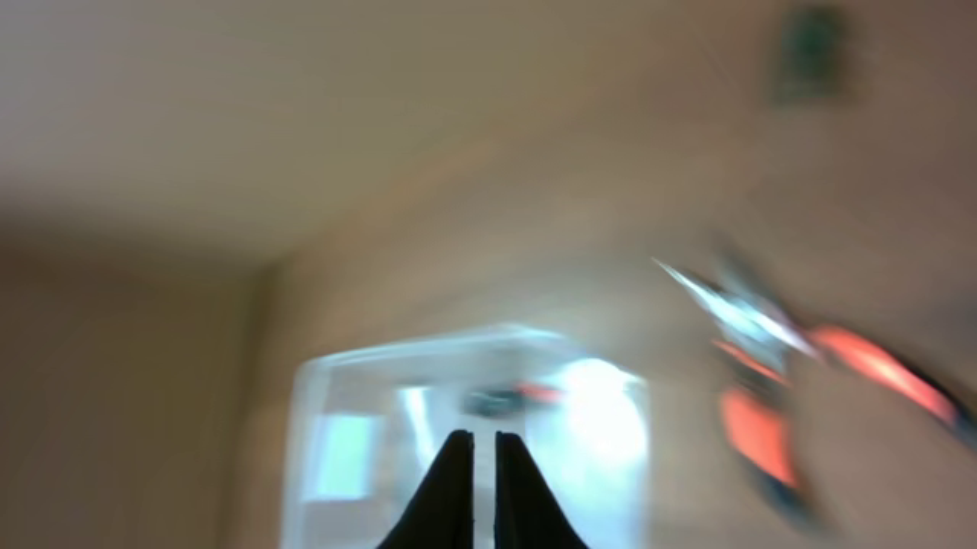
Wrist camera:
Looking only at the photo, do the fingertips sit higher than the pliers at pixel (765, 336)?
No.
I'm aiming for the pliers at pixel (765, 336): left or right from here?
Right.
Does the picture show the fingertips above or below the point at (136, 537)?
Above.
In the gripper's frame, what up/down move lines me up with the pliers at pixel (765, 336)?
9.0cm down.
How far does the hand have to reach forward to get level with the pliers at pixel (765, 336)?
18.8cm.
